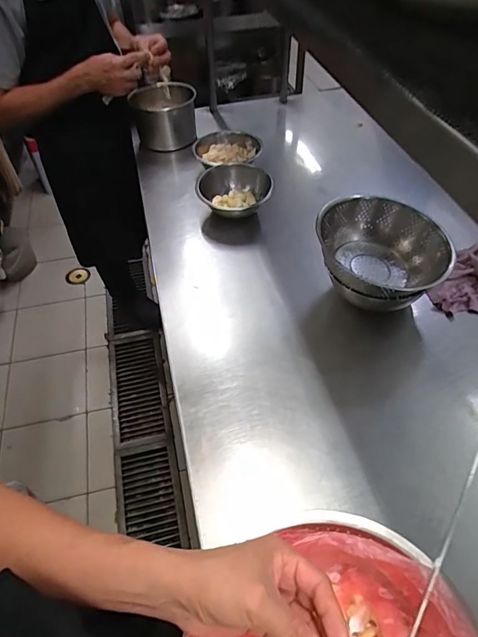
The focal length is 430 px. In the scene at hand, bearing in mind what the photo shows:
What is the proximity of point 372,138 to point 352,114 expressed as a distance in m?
0.10

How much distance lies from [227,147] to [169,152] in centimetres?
16.8

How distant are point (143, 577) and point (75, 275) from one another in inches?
76.38

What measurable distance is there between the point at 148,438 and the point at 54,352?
593 millimetres

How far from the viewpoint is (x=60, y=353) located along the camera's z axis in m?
1.81

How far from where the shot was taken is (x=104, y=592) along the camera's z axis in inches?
12.98

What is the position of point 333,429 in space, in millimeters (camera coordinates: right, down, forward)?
(139, 165, 642)

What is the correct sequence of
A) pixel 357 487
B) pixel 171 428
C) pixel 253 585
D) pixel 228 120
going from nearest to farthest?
1. pixel 253 585
2. pixel 357 487
3. pixel 228 120
4. pixel 171 428

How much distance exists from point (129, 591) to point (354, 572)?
0.907 ft

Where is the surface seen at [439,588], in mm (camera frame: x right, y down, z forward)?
(178, 239, 384)

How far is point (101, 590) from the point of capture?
1.082 feet

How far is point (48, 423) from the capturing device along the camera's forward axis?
1.59 m

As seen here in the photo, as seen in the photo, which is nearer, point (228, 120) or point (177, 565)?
point (177, 565)

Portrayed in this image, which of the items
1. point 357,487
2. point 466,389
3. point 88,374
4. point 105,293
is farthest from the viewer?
point 105,293

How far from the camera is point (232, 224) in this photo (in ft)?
3.17

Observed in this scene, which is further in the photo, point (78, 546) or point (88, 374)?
point (88, 374)

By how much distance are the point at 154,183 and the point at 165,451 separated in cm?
90.1

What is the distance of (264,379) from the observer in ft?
2.30

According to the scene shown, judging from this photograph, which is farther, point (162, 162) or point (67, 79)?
point (162, 162)

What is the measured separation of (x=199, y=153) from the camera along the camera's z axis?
1100mm

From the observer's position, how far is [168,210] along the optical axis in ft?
3.43

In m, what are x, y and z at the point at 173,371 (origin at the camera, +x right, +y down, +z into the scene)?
(-0.109, 0.088, 0.719)

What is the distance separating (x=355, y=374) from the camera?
0.72 metres
